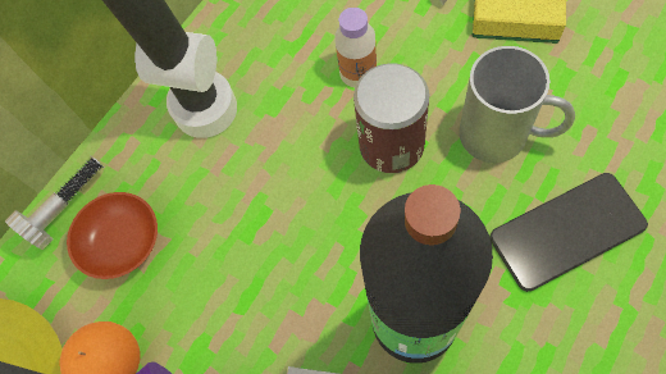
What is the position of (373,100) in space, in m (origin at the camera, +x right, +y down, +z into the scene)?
(0.040, -0.083, 0.591)

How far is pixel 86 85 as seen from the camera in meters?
1.212

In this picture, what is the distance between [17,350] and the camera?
0.637 metres

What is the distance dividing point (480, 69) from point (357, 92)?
0.132 m

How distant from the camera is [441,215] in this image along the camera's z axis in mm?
327

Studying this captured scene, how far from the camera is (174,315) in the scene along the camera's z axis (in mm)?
639

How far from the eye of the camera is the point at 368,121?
1.923 ft

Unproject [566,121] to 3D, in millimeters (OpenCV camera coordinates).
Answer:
(238, -67, 610)

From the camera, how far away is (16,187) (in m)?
1.181

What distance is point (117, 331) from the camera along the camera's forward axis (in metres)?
0.587

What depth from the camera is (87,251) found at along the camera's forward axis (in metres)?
0.667

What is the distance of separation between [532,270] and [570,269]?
0.129 ft

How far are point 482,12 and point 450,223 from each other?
0.458m

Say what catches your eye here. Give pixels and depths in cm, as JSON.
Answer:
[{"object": "phone", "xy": [568, 231], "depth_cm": 62.5}, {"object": "bolt", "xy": [51, 208], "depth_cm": 66.7}, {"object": "sponge", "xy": [519, 8], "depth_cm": 70.7}]
